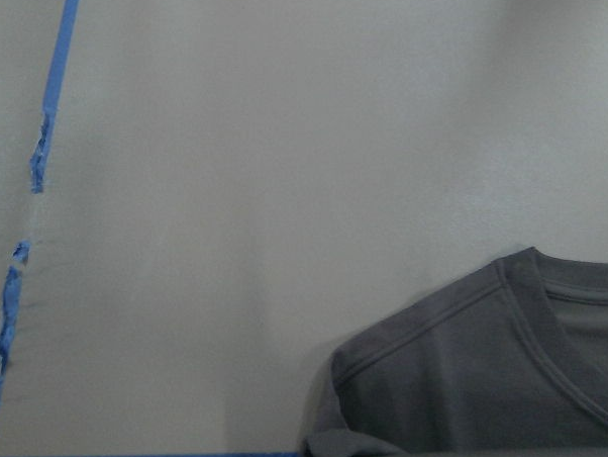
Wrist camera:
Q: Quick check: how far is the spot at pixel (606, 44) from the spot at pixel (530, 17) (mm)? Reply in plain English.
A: Around 54 mm.
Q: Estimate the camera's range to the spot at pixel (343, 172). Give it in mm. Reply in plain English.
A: Depth: 284 mm.
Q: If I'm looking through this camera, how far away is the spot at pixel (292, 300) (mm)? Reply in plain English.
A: Roughly 255 mm.
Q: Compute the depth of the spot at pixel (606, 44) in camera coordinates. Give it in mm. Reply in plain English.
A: That's 323 mm.
